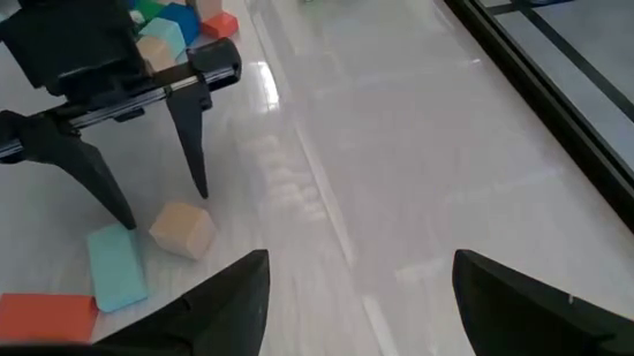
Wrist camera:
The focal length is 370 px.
The along-axis distance from the fingertips to the cube seen at (181, 228) works out to 145 mm.
From the hand's current position, the cube seen at (181, 228) is to the left.
